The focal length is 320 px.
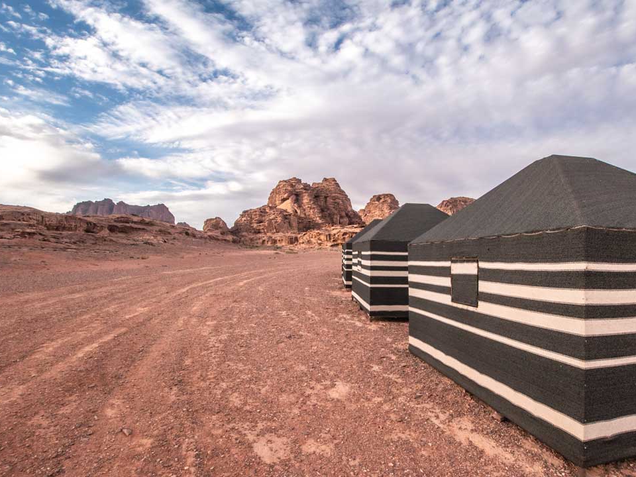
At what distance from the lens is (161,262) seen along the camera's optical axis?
31979 millimetres

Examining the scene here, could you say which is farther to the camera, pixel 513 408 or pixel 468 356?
pixel 468 356

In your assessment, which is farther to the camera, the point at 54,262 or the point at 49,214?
the point at 49,214

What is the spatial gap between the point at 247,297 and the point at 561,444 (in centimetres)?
1152

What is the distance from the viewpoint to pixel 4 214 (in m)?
39.8

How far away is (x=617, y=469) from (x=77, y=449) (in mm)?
5752

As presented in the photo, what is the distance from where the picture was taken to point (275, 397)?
4876 millimetres

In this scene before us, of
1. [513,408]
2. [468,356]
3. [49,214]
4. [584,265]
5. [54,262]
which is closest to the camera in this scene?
[584,265]

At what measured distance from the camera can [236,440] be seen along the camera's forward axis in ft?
12.5

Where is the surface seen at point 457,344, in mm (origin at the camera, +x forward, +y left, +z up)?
(5046, -2238, -1708)

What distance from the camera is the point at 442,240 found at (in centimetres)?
551

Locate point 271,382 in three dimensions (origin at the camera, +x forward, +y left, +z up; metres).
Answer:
(5.40, 0.78, -2.43)

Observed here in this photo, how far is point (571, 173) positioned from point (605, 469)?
3.41 metres

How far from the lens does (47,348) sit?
680cm

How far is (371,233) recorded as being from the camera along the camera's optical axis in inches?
454

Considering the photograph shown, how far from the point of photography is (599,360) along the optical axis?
10.00ft

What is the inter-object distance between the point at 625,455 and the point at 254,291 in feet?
43.5

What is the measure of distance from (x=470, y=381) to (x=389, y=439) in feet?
5.67

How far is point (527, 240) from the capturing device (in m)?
3.69

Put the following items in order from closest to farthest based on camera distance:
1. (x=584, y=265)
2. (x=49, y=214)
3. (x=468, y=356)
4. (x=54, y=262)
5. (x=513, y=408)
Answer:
(x=584, y=265)
(x=513, y=408)
(x=468, y=356)
(x=54, y=262)
(x=49, y=214)

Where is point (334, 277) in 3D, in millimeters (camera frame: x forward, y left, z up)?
(21643, -1170, -2694)

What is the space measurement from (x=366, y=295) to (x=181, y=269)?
20.0 meters

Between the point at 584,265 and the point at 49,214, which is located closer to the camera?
the point at 584,265
